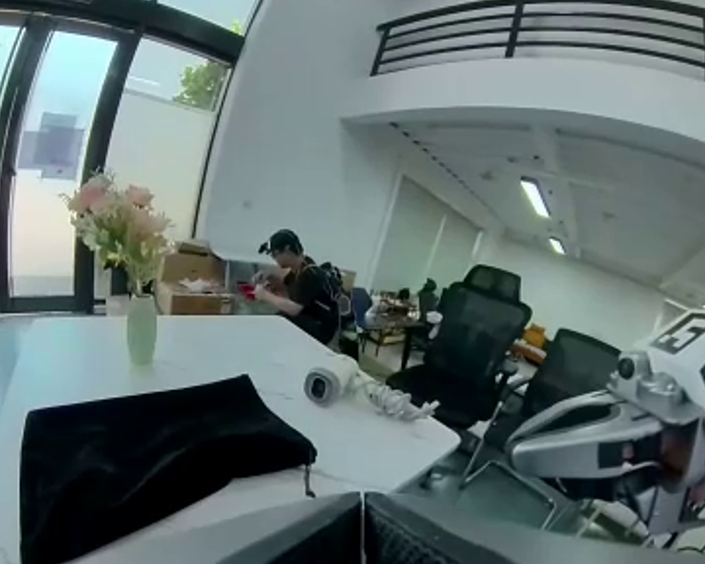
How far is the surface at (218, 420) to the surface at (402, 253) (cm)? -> Approximately 443.3 centimeters.
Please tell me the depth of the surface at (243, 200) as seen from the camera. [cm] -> Approximately 280.9 centimeters.
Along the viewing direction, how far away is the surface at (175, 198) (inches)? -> Approximately 103.0 inches.
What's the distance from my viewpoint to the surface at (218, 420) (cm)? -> Approximately 38.1 centimeters.
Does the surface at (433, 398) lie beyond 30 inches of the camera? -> Yes.
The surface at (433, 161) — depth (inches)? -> Approximately 175.3 inches.
